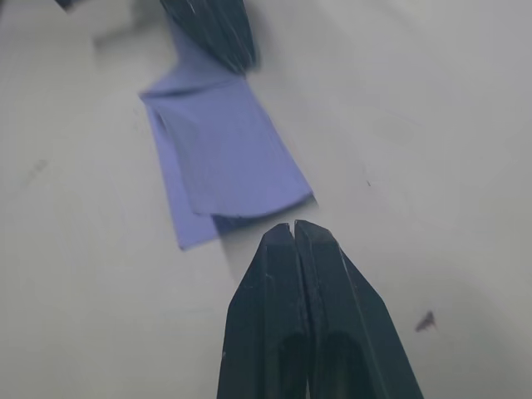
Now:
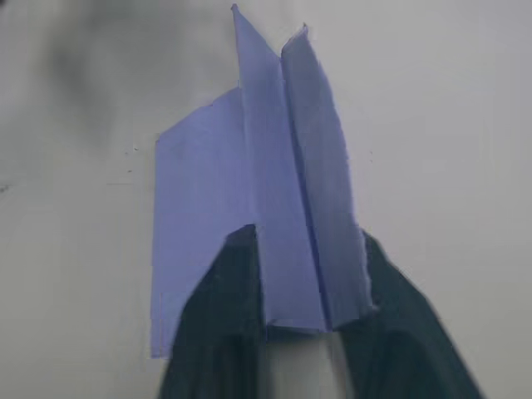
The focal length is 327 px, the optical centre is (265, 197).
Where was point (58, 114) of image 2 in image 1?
[60, 97]
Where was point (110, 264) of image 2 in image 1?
[127, 190]
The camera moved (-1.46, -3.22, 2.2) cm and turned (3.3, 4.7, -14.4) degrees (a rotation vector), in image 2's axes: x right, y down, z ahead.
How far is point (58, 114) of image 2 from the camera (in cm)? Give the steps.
Match in image 1: (60, 97)
Lens distortion: small
Without the rotation = (60, 97) rotated by (-3.3, -4.7, 14.4) degrees = (56, 60)
Shift in y = 60 − 114 = -54 px
Pixels from centre = 60 − 197 = -137 px
Depth = (focal length × move down − pixels from centre × move ahead) / shift = (327 × (-3.22) − (-137) × 2.2) / (-54) = (-1052.94 − (-301.4)) / (-54) = -751.54 / (-54) = 13.9 cm
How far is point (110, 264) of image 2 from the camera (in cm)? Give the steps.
Match in image 1: (127, 190)
Lens distortion: small
Without the rotation = (127, 190) rotated by (-3.3, -4.7, 14.4) degrees = (99, 170)
Shift in y = 170 − 264 = -94 px
Pixels from centre = 170 − 197 = -27 px
Depth = (focal length × move down − pixels from centre × move ahead) / shift = (327 × (-3.22) − (-27) × 2.2) / (-94) = (-1052.94 − (-59.4)) / (-94) = -993.54 / (-94) = 10.6 cm
